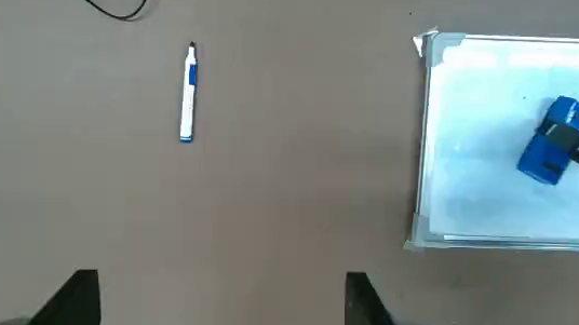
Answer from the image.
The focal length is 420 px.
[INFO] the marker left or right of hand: left
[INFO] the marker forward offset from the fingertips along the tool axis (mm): 428
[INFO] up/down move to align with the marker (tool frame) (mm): 107 up
